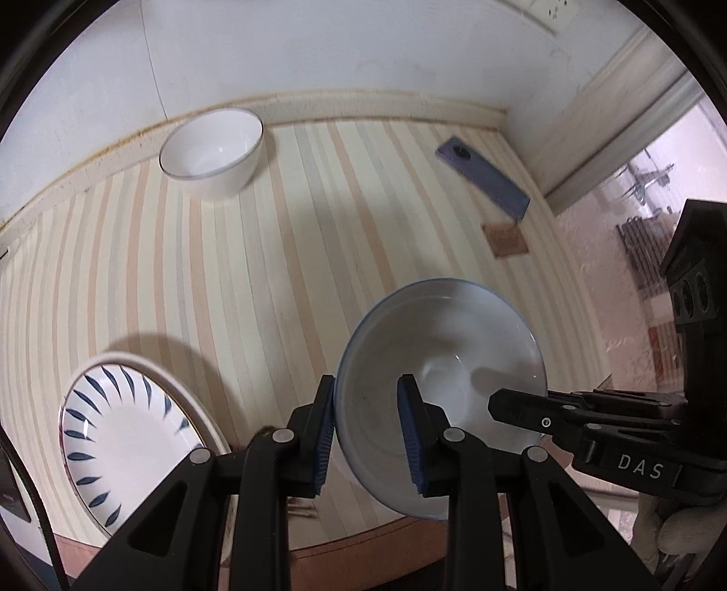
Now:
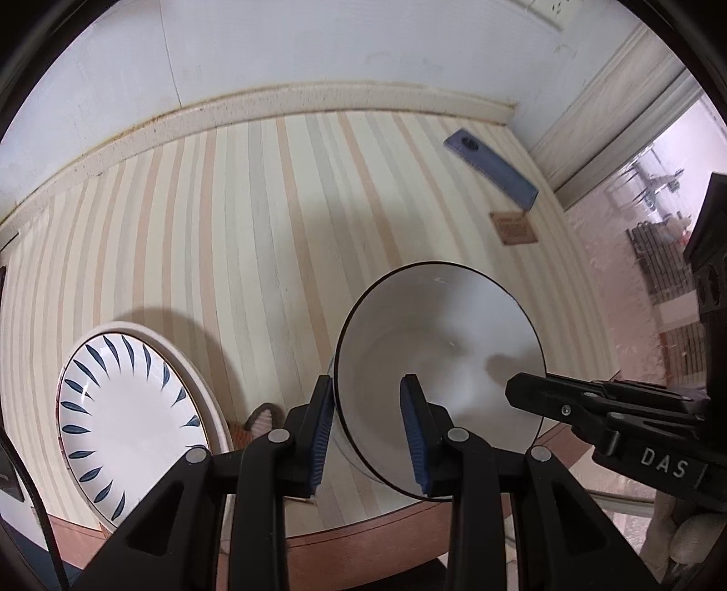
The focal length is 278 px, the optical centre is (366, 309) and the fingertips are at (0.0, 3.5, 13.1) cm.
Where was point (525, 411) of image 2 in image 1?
[507, 424]
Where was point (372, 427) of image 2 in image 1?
[371, 439]
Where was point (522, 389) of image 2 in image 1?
[504, 404]
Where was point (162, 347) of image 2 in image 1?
[161, 378]
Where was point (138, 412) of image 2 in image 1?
[140, 440]
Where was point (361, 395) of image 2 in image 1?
[360, 409]
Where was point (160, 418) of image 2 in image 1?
[162, 446]
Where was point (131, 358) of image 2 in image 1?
[131, 388]
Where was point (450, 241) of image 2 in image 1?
[442, 254]
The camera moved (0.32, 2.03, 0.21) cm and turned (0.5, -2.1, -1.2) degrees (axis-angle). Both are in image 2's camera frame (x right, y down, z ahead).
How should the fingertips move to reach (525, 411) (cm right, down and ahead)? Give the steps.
Match in image 1: (507, 424)
Lens distortion: too large to triangulate
Depth ≈ 13.0 cm
Right of the camera ≈ 8.9 cm
Down from the camera ≈ 5.7 cm
Offset = (right, down, depth) - fingertips = (8.9, 5.7, 13.0) - (0.0, 3.5, 13.1) = (8.9, 2.2, -0.1) cm
Between the fingers? no
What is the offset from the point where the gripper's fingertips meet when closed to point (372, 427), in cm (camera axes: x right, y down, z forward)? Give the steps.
Match in image 1: (371, 439)
Lens distortion: too large to triangulate
Depth ≈ 14.5 cm
Right of the camera ≈ 0.4 cm
Down from the camera ≈ 6.6 cm
Offset = (right, down, depth) - fingertips = (0.4, 6.6, 14.5) - (0.0, 3.5, 13.1) = (0.4, 3.1, 1.4) cm
Between the fingers? no
